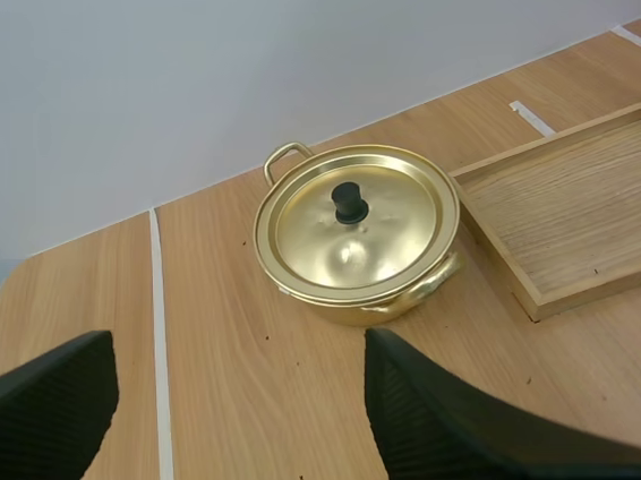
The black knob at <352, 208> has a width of 2 centimeters.
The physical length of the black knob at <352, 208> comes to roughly 3 centimeters.
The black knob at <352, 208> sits 35 centimeters from the camera.
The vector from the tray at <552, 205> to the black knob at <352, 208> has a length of 19 centimeters.
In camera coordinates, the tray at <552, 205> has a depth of 39 centimeters.
